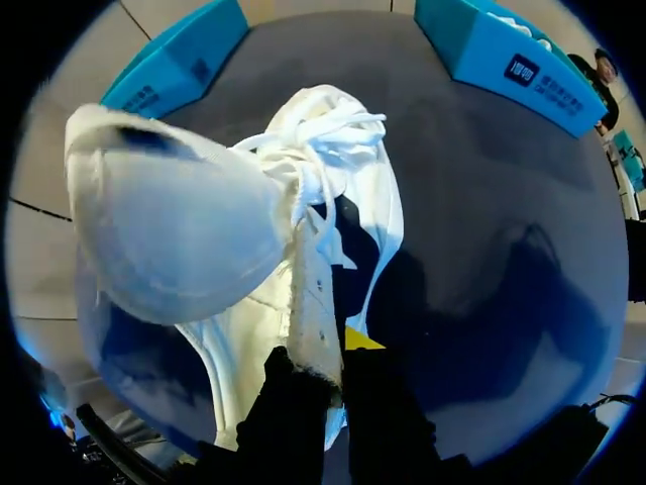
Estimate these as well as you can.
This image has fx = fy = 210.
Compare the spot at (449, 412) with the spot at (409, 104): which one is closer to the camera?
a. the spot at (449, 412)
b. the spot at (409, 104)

a. the spot at (449, 412)

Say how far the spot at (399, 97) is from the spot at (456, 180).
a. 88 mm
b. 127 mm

b. 127 mm

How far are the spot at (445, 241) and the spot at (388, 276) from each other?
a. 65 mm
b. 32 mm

a. 65 mm

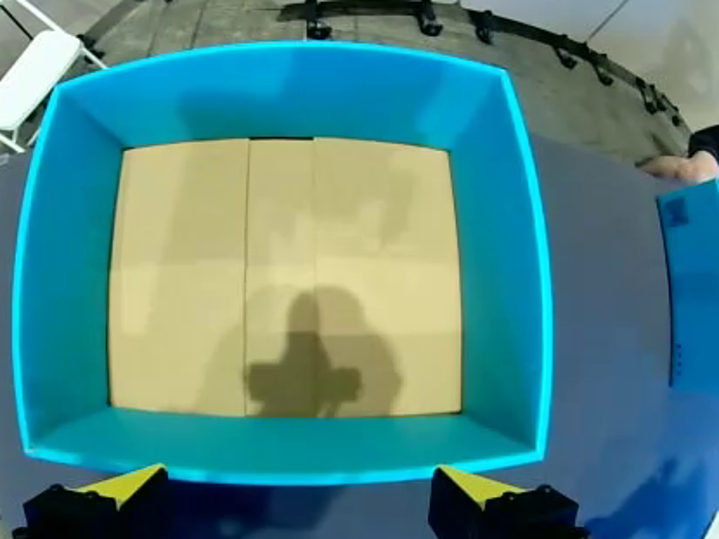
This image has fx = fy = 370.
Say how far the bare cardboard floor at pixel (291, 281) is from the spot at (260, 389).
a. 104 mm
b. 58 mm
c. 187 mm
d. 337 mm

a. 104 mm

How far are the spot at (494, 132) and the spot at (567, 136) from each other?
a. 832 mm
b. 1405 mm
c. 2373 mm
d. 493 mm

b. 1405 mm

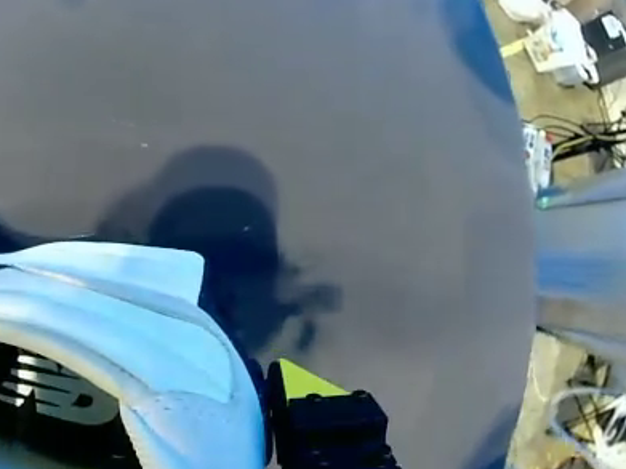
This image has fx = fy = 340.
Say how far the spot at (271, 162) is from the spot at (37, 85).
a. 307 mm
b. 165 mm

b. 165 mm

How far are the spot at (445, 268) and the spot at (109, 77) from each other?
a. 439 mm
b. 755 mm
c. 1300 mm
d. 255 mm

d. 255 mm

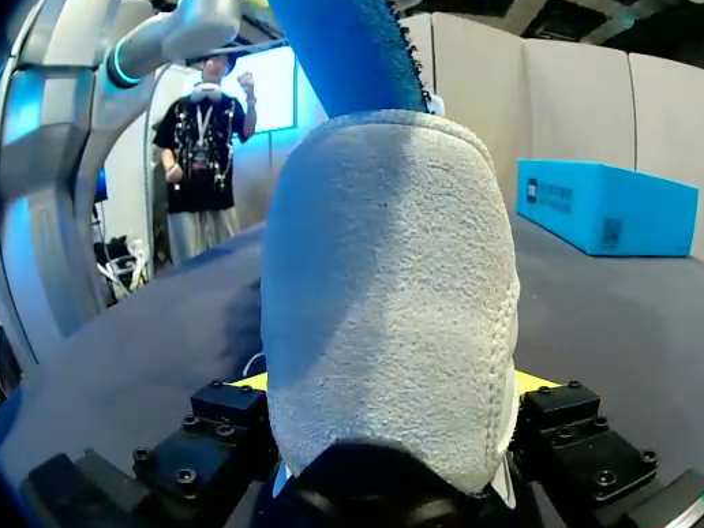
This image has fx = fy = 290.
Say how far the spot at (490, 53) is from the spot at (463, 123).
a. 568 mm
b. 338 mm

a. 568 mm

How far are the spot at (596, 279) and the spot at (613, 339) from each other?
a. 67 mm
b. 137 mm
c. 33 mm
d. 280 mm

b. 137 mm

